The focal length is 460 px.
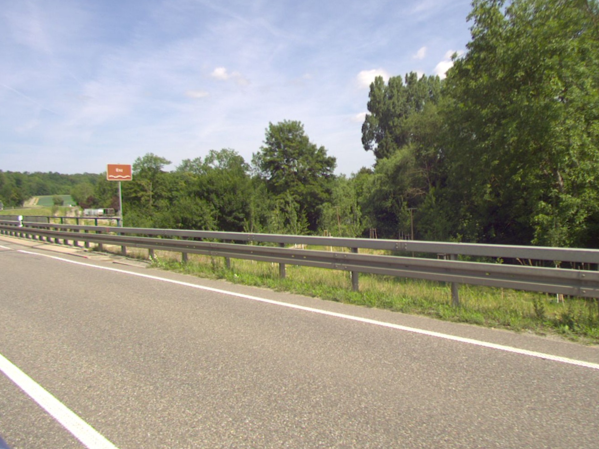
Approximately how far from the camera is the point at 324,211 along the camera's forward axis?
61.6 m

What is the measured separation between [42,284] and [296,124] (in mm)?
56573

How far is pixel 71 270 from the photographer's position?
40.9ft

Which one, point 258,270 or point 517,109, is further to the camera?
point 517,109

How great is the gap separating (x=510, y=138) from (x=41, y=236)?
22.0 m

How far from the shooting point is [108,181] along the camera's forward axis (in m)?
18.1

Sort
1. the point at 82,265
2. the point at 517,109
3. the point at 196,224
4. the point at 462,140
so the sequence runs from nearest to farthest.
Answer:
the point at 82,265
the point at 517,109
the point at 462,140
the point at 196,224

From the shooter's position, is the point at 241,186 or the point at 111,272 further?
the point at 241,186

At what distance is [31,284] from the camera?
32.8 feet

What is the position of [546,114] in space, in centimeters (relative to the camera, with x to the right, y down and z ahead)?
(1156, -502, 2028)

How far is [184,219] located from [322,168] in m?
23.5

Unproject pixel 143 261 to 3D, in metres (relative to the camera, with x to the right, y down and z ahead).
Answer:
(-4.58, 1.03, 14.17)

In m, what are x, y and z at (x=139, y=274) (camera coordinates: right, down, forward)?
(-3.75, 1.13, 11.37)

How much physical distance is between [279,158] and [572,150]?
142 feet

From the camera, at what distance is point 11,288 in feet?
31.6

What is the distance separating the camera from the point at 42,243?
22.9 meters

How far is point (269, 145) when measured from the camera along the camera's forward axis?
6607cm

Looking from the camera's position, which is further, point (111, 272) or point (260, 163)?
point (260, 163)

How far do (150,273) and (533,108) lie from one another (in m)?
20.3

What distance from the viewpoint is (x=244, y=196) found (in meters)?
53.0

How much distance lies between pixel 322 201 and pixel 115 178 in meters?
47.7

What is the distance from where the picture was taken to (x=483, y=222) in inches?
1601

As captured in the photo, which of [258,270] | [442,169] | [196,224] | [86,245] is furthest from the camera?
[442,169]
